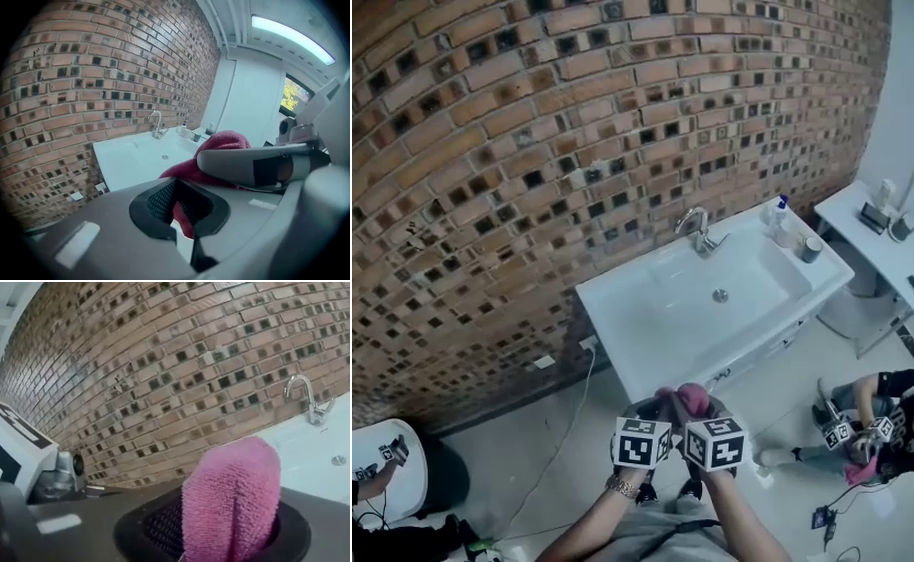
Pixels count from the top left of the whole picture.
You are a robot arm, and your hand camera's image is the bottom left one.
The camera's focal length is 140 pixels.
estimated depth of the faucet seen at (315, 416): 436 mm
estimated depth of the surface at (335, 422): 381 mm
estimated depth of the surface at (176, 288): 505 mm
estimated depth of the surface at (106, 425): 842 mm
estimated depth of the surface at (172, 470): 817 mm
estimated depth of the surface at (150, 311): 573 mm
